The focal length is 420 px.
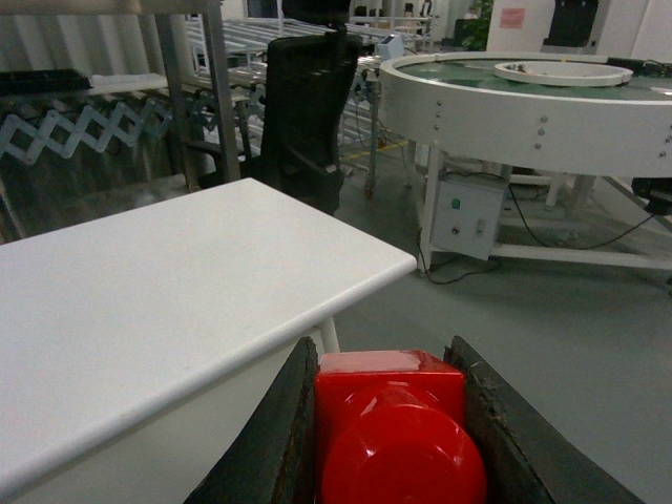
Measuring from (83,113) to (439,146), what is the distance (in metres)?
1.331

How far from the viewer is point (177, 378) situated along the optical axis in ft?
1.458

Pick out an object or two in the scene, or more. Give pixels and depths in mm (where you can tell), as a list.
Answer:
- red block [394, 421]: 70 mm
- white table [159, 285]

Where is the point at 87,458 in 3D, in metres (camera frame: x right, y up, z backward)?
(-0.256, -0.198, -0.427)

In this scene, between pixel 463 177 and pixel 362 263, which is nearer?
pixel 362 263

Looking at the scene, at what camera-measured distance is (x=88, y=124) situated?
1.590 meters

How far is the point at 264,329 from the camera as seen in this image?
51.4 centimetres

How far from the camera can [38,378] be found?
1.470ft

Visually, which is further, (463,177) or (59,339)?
(463,177)

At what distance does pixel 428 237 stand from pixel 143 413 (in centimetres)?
161.1

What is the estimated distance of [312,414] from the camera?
0.083 metres

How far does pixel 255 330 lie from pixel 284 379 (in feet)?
1.459

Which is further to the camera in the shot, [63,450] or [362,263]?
[362,263]

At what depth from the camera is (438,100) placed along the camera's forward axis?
5.221ft

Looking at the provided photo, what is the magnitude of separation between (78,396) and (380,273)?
15.65 inches

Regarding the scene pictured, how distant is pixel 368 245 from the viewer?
0.695m

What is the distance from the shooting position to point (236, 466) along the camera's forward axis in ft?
0.206

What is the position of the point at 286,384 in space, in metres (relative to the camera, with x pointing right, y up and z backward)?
(-0.010, -0.023, -0.080)
